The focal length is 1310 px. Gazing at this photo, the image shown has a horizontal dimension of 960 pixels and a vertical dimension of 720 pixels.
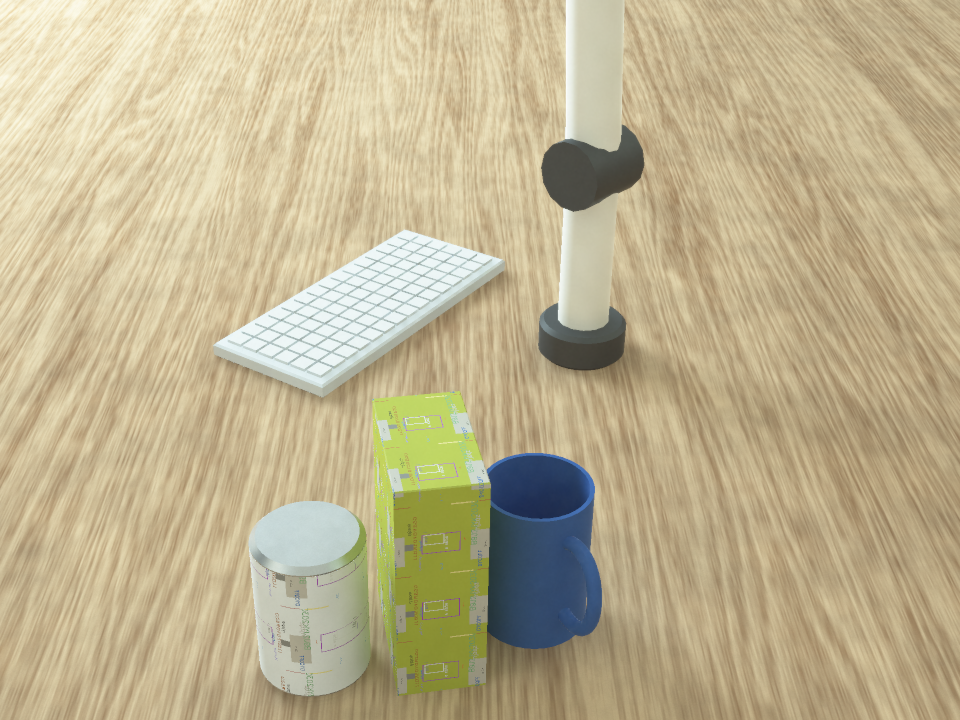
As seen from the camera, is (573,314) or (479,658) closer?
(479,658)

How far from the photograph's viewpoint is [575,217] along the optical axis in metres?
1.150

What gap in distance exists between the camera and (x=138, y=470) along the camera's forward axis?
1.066m

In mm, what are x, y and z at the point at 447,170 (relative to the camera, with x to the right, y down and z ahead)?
(-40, -232, 1606)

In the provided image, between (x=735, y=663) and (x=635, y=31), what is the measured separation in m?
1.418

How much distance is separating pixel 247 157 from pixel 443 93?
34.0 cm

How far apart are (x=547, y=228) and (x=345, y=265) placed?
249 mm

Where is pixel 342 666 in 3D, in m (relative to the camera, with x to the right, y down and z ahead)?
(-0.089, 0.198, 0.847)

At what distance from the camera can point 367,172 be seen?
159.6 cm

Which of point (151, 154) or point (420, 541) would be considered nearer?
point (420, 541)

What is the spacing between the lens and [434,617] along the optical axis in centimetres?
82.8

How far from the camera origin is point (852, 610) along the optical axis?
93.7 centimetres

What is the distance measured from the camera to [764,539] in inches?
39.51

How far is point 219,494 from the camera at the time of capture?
104.1 cm

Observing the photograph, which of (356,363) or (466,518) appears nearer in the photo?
(466,518)

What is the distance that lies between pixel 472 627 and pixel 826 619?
266 millimetres

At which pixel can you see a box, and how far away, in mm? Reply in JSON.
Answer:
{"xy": [431, 541], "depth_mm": 796}

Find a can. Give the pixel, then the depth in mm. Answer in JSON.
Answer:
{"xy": [311, 597], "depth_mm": 808}

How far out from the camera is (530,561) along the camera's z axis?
2.816ft
